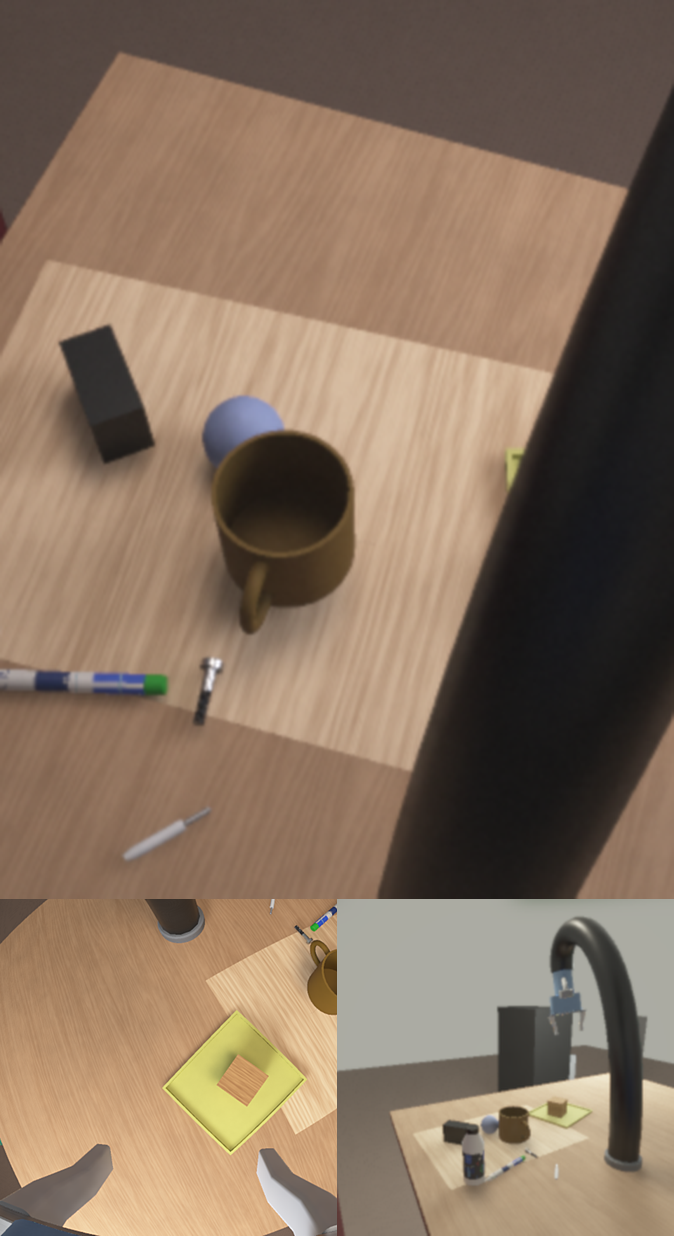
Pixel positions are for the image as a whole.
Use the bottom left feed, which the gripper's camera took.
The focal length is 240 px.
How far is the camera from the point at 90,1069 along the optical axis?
464 millimetres

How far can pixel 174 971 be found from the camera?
416 mm

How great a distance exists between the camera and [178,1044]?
41.4cm

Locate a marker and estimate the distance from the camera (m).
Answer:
[328,915], 0.320 m

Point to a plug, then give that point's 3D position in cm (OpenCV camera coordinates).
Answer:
(272, 905), at (18.6, -31.1, 35.6)

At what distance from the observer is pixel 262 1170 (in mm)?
101

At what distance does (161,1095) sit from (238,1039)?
0.163 metres

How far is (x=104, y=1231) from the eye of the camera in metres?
0.467

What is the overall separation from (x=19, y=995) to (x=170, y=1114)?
1.615 ft

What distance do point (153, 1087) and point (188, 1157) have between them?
0.459ft

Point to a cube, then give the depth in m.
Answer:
[242, 1080], 0.329 m

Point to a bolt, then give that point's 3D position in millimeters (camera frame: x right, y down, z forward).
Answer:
[304, 935], at (236, -241, 338)

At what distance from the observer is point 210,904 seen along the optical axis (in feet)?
1.301

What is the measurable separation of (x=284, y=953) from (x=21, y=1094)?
652 millimetres

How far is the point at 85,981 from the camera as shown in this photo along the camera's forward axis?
0.470 meters

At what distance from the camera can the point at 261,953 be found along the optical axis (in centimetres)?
37.2

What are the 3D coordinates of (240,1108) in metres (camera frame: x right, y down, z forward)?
(0.118, 0.067, 0.382)

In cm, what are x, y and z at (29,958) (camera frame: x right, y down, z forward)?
(-38.0, -28.4, 52.8)

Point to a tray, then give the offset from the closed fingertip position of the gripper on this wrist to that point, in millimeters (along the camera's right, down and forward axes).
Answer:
[218,1104], offset (76, 13, 275)
